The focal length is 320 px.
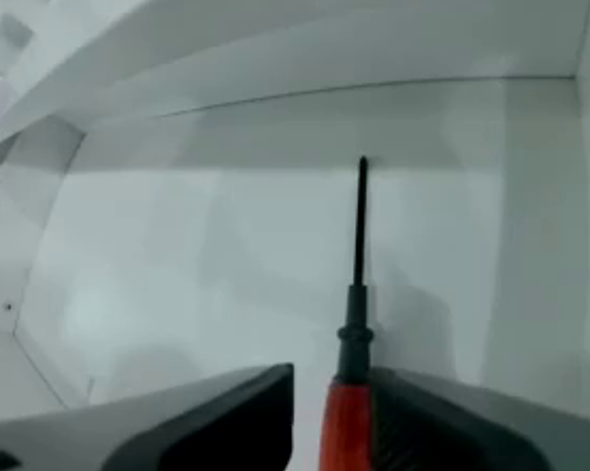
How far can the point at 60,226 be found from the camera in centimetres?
36.0

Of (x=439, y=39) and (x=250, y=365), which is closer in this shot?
(x=439, y=39)

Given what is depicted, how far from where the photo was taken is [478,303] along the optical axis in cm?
12.4

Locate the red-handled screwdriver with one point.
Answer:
[346,450]

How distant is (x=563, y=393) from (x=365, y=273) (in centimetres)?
10.3

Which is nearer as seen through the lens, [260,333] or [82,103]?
[260,333]

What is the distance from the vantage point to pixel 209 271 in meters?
0.208

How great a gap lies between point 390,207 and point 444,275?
0.143 feet

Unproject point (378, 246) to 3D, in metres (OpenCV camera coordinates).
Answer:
(0.041, 0.006, 0.155)

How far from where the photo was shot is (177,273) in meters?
0.224

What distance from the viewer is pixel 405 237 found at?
0.149 metres

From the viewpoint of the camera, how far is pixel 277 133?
0.688 feet

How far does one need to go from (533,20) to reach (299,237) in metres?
0.159

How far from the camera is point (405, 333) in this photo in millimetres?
137

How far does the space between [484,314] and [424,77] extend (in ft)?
0.426

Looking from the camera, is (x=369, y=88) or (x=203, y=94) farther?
(x=203, y=94)

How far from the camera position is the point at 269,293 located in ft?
0.594

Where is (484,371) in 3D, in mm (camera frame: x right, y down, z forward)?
(77, 59, 116)
